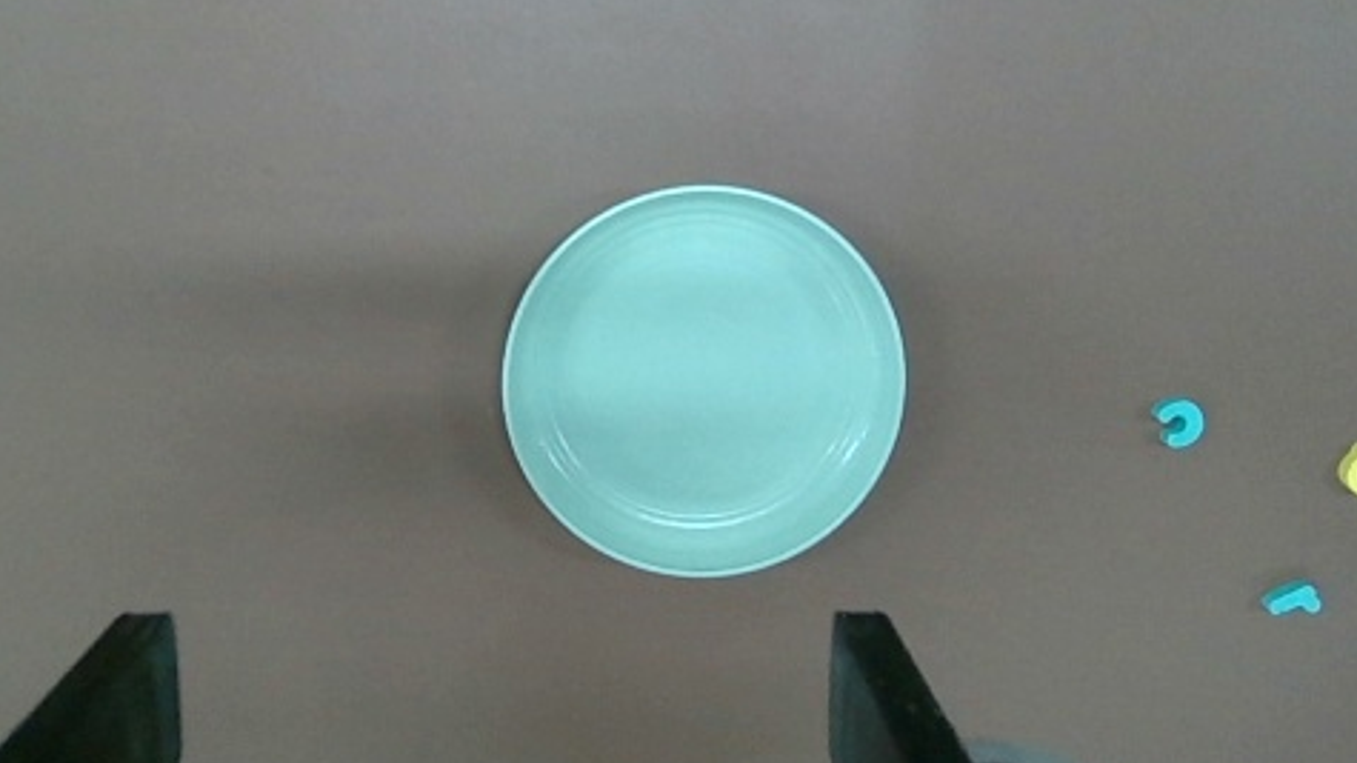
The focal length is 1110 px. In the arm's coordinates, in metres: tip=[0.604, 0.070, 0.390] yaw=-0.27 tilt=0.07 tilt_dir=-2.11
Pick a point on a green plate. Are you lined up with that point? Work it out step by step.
Green plate: at (704, 350)
Where the gripper would land: (571, 220)
Error right in the picture: about 0.066 m
Error up in the picture: about -0.067 m
Picture right, in the arm's axes = (cos(yaw), sin(yaw)) = (cos(-0.27), sin(-0.27)) = (0.964, -0.267)
Picture up, in the arm's axes = (-sin(yaw), cos(yaw)) = (0.267, 0.964)
Move = error right * picture right + error up * picture up = 0.066 * (0.964, -0.267) + (-0.067) * (0.267, 0.964) = (0.046, -0.082) m
New position = tip + move = (0.604, 0.070) + (0.046, -0.082) = (0.650, -0.012) m
Distance to move = sqrt(0.046^2 + (-0.082)^2) = 0.094 m
Lined up (within 0.02 m)? 0.094 >= 0.02, so no
